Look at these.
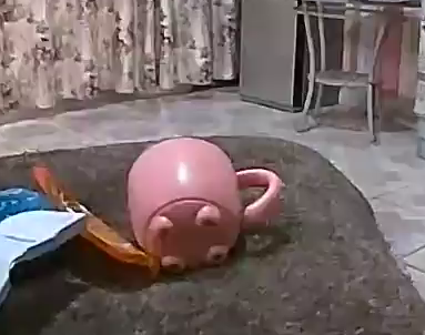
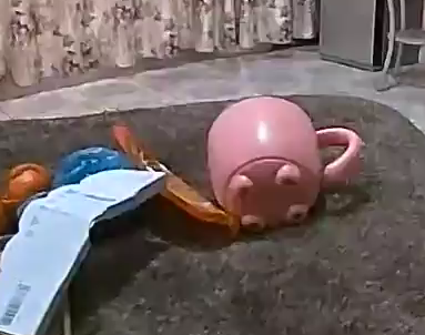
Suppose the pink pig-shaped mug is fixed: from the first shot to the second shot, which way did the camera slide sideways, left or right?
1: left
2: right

1

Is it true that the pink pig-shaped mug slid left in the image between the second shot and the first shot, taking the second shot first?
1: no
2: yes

2

